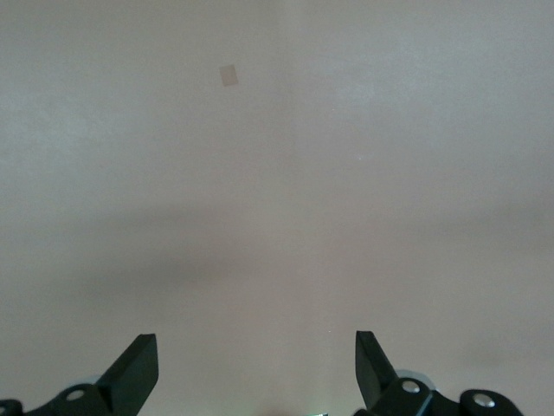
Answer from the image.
Checking: how far is pixel column 263, row 250 from pixel column 224, row 372 in cm?

25.3 cm

Please tell me the depth of pixel column 263, row 250 as seen from the camera. [cm]

57.7 cm

How much distance separates the camera from pixel column 273, row 317 in cm?

60.6 cm

Given 30 cm, is pixel column 283, row 297 nearer the camera than that? Answer yes or no.

no

Give me the difference in range between pixel column 54, row 129 and pixel column 106, row 384, the first being farther. [cm]

40.7 cm

How far does pixel column 224, row 372 lie from the point of view of this shot in cm?

62.9 cm

